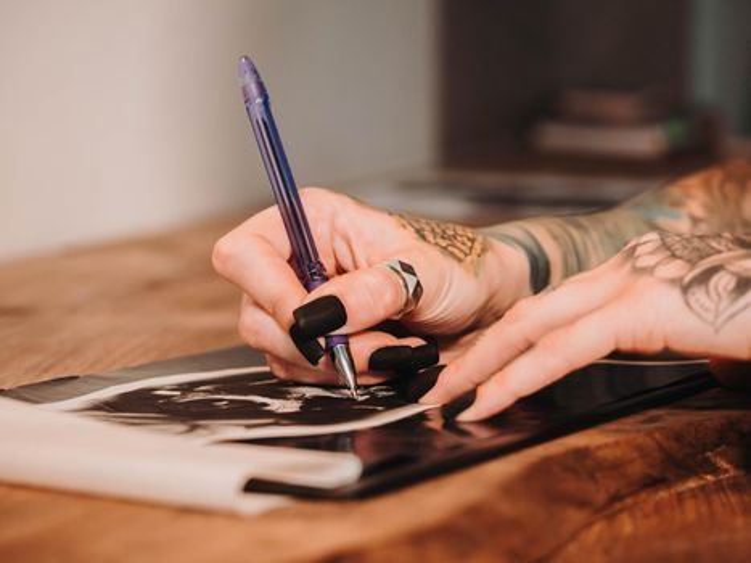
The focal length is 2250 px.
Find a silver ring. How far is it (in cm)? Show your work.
Position in the image: (407, 285)
Opposite edges: (401, 261), (412, 309)
Span in pixels = sqrt((412 - 401)^2 + (309 - 261)^2) = 49 px
Actual span ≈ 2.0 cm
Depth = focal length * actual span / span in pixels = 2250 * 2.0 / 49 = 91.8 cm
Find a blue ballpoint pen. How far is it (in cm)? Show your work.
Position in the image: (291, 205)
Opposite edges: (243, 57), (352, 394)
Span in pixels = sqrt((352 - 243)^2 + (394 - 57)^2) = 354 px
Actual span ≈ 14.4 cm
Depth = focal length * actual span / span in pixels = 2250 * 14.4 / 354 = 91.5 cm
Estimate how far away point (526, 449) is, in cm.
80.8
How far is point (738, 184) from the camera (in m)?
1.134
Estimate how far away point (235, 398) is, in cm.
87.8
